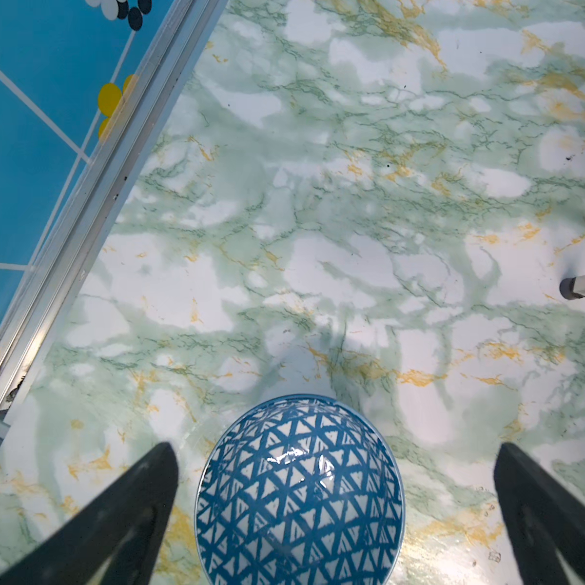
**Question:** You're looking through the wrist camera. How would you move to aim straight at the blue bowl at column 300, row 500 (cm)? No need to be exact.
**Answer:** left 2cm; down 14cm

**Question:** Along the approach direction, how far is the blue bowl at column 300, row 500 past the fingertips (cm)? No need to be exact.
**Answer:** around 7cm

